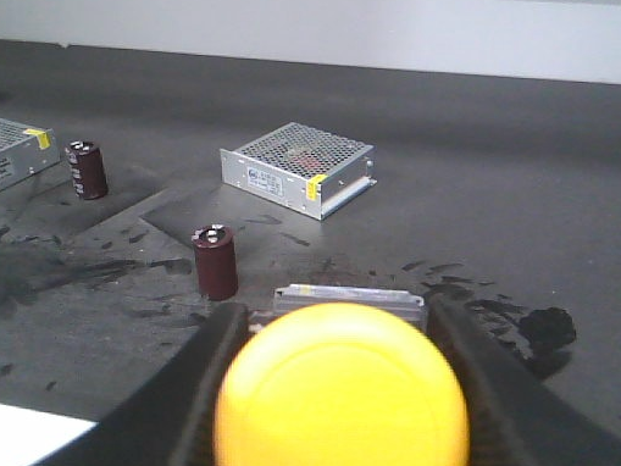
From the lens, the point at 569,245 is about 52 cm away.
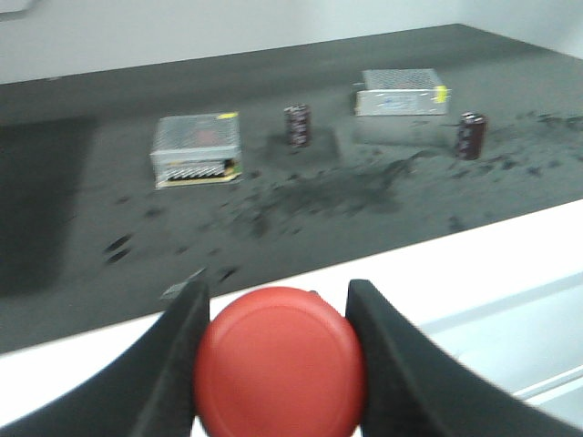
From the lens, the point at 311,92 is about 78 cm away.
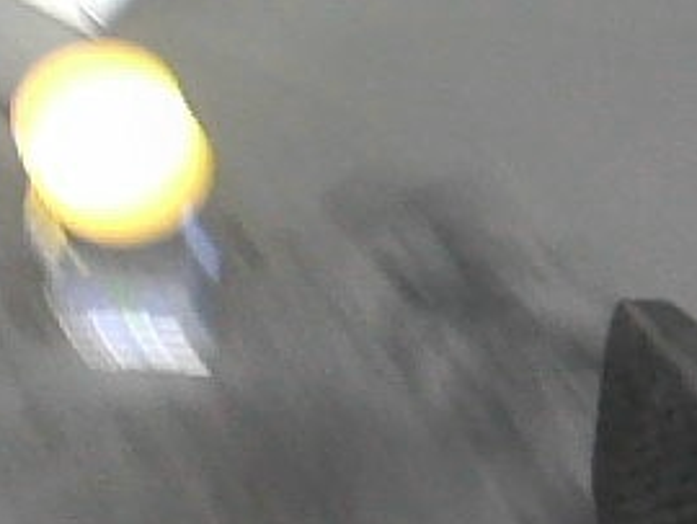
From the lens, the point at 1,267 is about 35 cm away.
